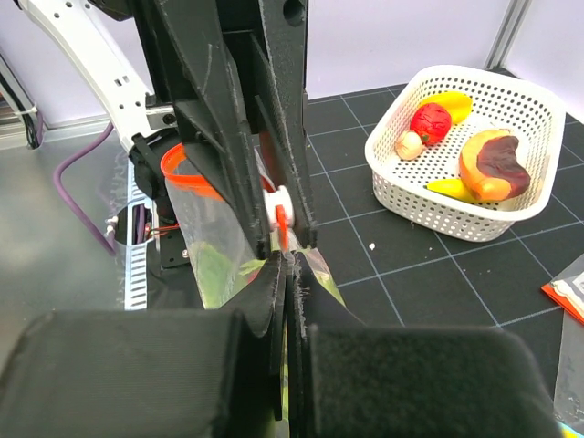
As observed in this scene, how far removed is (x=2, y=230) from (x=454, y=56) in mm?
940

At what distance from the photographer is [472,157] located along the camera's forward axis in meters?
0.528

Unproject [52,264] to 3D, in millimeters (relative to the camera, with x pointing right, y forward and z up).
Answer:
(-330, 485, -63)

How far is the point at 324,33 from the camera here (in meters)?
0.692

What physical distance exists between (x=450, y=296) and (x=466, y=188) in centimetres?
15.6

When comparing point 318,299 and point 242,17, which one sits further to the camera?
point 242,17

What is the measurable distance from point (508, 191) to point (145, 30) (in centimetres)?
44.0

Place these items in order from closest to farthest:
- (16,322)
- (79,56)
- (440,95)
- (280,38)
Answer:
1. (280,38)
2. (79,56)
3. (16,322)
4. (440,95)

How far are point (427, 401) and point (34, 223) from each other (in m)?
0.644

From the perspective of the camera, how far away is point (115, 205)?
0.550 m

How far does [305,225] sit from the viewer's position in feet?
0.397

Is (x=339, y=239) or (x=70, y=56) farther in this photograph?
(x=339, y=239)

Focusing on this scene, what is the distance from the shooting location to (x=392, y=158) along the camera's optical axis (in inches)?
23.49

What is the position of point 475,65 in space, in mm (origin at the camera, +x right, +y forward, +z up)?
(438, 851, 368)

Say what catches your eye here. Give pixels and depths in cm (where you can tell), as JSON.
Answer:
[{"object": "slider", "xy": [278, 213], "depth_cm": 12.0}, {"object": "orange mouth strip", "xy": [180, 180]}]

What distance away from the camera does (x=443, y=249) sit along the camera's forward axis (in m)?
0.490

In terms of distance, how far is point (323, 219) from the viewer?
1.738ft

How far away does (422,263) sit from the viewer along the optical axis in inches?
18.76
